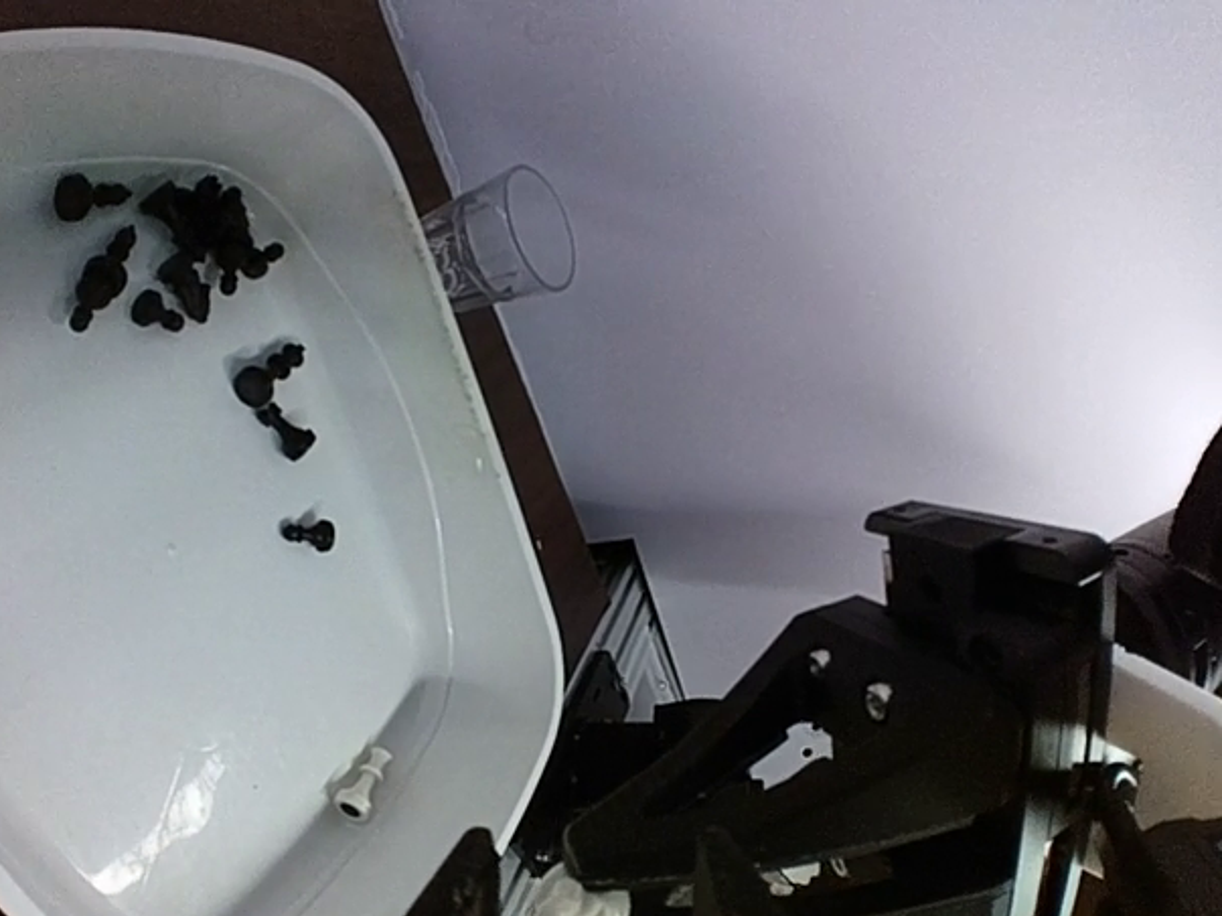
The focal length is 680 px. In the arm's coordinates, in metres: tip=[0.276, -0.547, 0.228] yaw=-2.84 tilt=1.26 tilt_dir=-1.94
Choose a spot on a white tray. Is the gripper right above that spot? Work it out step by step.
White tray: at (157, 683)
Where the gripper would land: (67, 763)
Gap right in the picture: about 0.034 m
Gap up in the picture: about 0.038 m
Picture right, in the arm's axes = (cos(yaw), sin(yaw)) = (cos(-2.84), sin(-2.84)) = (-0.955, -0.297)
Picture up, in the arm's axes = (-sin(yaw), cos(yaw)) = (0.297, -0.955)
Move = gap right * picture right + gap up * picture up = 0.034 * (-0.955, -0.297) + 0.038 * (0.297, -0.955) = (-0.021, -0.046) m
Target = tip + move = (0.276, -0.547) + (-0.021, -0.046) = (0.255, -0.593) m
Distance to move = sqrt((-0.021)^2 + (-0.046)^2) = 0.051 m
Lined up (within 0.02 m)? 0.051 >= 0.02, so no
